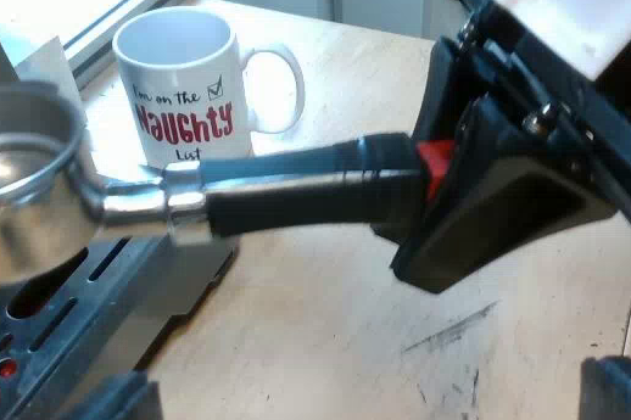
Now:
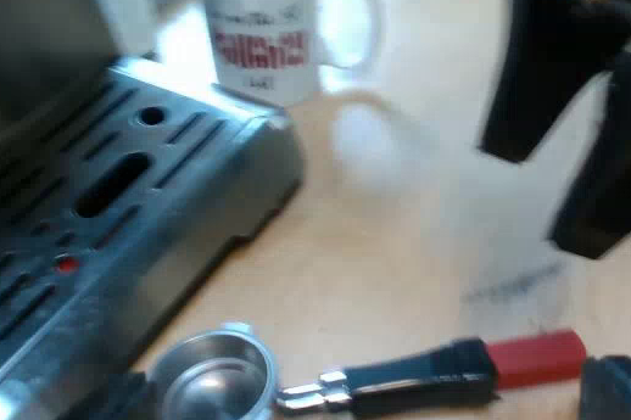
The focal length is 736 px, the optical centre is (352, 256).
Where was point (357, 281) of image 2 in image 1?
[299, 345]
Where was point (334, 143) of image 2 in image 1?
hidden
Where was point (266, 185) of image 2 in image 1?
[201, 262]
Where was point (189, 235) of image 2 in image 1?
[128, 323]
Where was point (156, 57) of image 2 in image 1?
hidden
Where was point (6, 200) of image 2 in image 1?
out of view
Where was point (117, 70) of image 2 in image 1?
hidden
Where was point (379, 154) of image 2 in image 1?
hidden
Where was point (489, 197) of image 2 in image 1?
hidden
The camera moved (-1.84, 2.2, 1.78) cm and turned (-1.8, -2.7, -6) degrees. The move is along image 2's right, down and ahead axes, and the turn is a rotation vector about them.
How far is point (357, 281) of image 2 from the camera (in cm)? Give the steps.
Match in image 1: (299, 345)
Lens distortion: small
Without the rotation = (299, 345) rotated by (1.8, 2.7, 6) degrees = (326, 317)
Disparity in y = 317 - 281 = 36 px
Pixels from centre = 317 - 256 = 61 px
Depth = (focal length * move down - pixels from centre * move ahead) / disparity = (736 * 2.2 - 61 * 1.78) / 36 = (1619.2 - 108.58) / 36 = 1510.62 / 36 = 42.0 cm
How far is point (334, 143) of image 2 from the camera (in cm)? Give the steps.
Match in image 1: hidden, so can't triangulate
Estimated depth: about 50.1 cm
